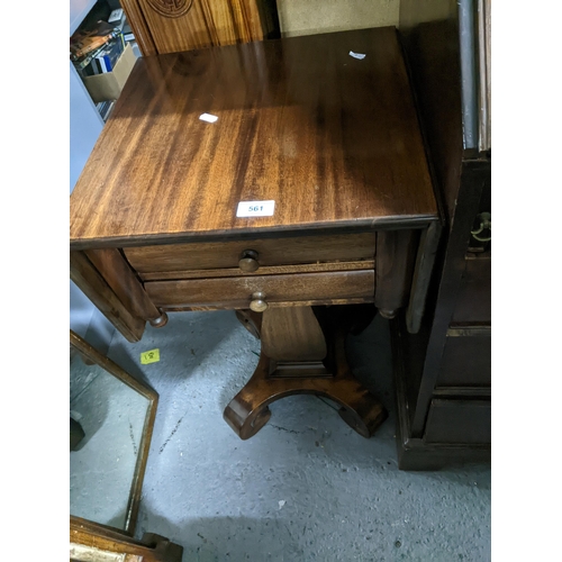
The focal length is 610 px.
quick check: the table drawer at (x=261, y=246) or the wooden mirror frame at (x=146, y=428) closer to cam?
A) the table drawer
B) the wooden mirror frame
A

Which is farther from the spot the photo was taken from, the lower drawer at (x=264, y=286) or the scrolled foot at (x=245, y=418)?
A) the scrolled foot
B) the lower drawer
A

